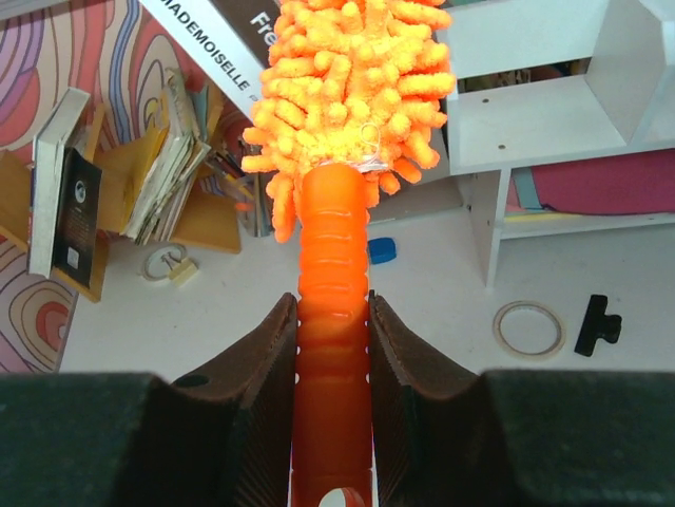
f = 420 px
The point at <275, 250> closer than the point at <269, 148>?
No
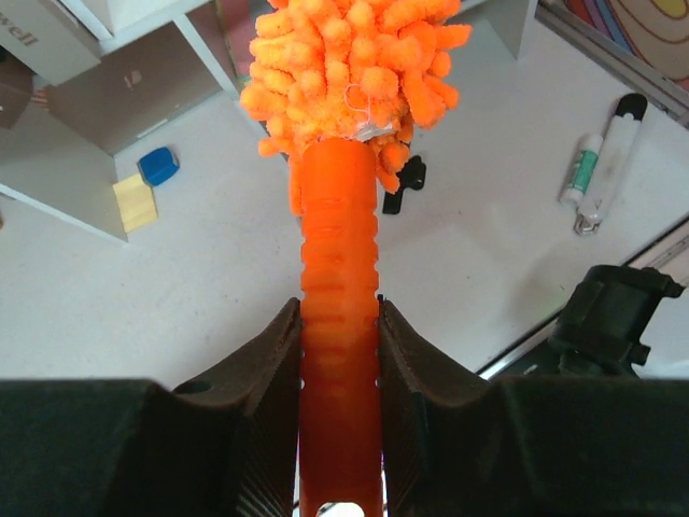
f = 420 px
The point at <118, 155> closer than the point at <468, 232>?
No
